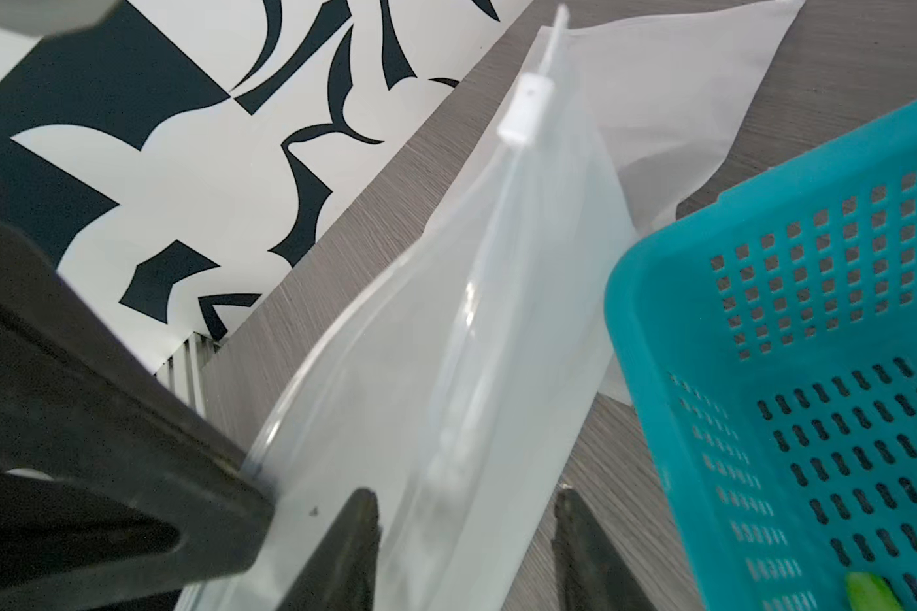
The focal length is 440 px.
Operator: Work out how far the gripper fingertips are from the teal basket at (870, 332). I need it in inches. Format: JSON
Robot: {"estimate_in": 9.1}
